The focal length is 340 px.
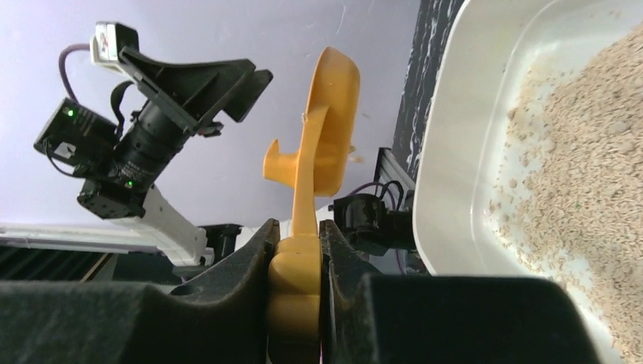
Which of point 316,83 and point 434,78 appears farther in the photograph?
point 434,78

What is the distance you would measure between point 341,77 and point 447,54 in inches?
7.90

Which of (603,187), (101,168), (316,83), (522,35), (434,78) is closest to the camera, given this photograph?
(316,83)

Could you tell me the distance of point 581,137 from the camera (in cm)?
26.6

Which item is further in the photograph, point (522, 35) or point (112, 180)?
point (112, 180)

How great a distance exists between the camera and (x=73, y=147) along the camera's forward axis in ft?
1.14

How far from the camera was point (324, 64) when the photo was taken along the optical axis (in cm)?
21.1

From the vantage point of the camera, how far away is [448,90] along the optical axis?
371 millimetres

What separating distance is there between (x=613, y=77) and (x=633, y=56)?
0.62 inches

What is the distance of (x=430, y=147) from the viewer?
15.43 inches

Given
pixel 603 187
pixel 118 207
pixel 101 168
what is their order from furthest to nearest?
pixel 118 207 > pixel 101 168 > pixel 603 187

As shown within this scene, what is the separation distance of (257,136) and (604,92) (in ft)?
2.13

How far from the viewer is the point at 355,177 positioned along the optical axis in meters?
0.85

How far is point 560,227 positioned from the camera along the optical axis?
0.28 metres

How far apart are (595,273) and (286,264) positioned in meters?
0.26

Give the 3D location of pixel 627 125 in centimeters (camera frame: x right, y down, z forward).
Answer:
(20.1, -3.7, 22.5)

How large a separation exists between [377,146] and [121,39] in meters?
0.58

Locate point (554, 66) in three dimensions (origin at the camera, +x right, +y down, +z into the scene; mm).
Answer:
(210, -104, 309)

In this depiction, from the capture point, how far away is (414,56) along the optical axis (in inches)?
26.62

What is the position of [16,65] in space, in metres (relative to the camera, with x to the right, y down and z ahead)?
(-0.633, -0.241, 0.698)

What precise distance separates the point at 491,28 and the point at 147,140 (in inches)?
14.67

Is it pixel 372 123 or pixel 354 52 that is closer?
pixel 354 52

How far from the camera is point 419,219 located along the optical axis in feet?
1.31
